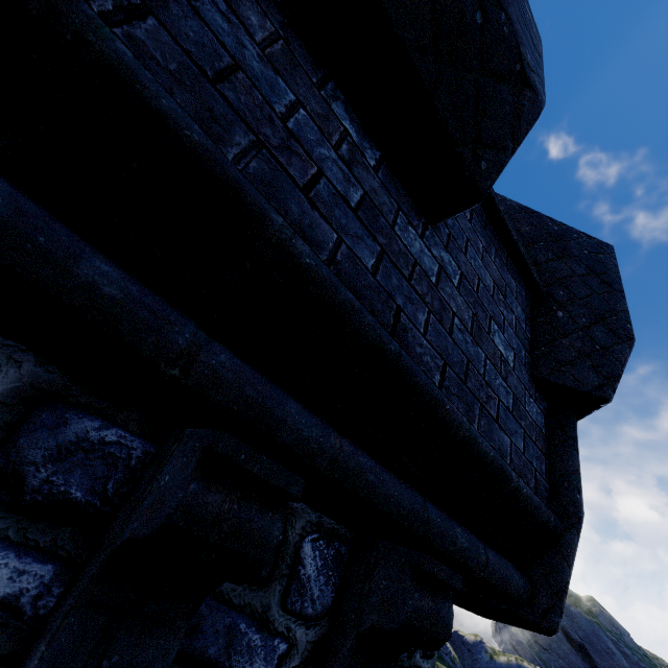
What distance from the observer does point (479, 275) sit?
2016 mm

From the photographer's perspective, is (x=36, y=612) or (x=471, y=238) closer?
(x=36, y=612)

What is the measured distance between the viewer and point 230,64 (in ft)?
3.16

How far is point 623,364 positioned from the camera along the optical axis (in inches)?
94.1

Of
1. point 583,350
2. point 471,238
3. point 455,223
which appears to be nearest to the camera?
point 455,223

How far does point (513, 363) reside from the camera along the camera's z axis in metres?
2.11

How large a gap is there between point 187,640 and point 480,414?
4.69 feet

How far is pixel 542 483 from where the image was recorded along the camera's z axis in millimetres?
2043

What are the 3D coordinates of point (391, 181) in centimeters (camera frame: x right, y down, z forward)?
(26, -68, 149)

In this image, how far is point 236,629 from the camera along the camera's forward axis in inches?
44.3

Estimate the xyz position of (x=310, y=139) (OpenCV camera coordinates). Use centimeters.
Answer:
(-8, -67, 115)

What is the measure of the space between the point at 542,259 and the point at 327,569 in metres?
2.98

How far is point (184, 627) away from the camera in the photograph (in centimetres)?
92

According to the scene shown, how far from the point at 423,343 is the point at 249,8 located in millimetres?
1300

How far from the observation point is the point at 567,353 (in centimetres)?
241

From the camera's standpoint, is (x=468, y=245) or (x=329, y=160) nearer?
(x=329, y=160)

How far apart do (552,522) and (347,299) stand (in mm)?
1846

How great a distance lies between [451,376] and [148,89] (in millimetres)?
1415

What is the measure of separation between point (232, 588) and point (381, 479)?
2.07 ft

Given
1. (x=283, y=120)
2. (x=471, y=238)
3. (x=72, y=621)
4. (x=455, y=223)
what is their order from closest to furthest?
(x=72, y=621), (x=283, y=120), (x=455, y=223), (x=471, y=238)

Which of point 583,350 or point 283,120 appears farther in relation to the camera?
point 583,350

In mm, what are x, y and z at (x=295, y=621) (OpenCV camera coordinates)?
(-146, 1101, 1279)

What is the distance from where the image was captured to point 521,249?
8.14ft
